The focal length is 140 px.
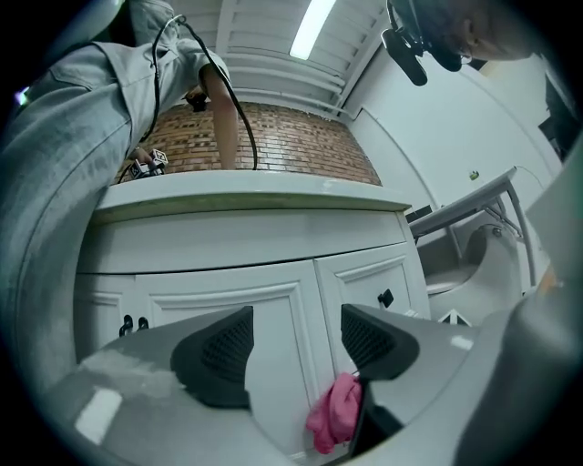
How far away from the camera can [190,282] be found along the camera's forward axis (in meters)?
0.160

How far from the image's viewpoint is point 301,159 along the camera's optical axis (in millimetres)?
1009

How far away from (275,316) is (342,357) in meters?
0.140

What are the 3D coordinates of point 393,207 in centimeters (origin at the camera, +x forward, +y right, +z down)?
(32.8, 27.2, -7.3)

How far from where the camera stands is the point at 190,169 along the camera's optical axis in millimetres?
710

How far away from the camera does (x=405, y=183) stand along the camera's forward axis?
1.026 metres

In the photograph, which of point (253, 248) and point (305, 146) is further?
point (305, 146)

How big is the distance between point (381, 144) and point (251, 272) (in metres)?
1.733

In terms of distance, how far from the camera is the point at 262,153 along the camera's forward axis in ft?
3.011

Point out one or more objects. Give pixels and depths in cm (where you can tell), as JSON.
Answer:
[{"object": "pink cloth", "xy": [333, 418]}, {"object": "cabinet door", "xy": [227, 299], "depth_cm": 16.9}]

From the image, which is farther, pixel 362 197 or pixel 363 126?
pixel 363 126

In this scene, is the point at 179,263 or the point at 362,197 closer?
the point at 179,263

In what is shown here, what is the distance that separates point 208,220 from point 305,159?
40.85 inches

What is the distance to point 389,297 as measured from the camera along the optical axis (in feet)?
0.751

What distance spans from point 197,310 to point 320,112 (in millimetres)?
2178

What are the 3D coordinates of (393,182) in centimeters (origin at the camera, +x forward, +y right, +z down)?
(114.1, 97.7, -51.6)

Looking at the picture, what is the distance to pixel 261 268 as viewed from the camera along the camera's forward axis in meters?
0.197

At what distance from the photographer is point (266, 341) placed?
0.164 metres
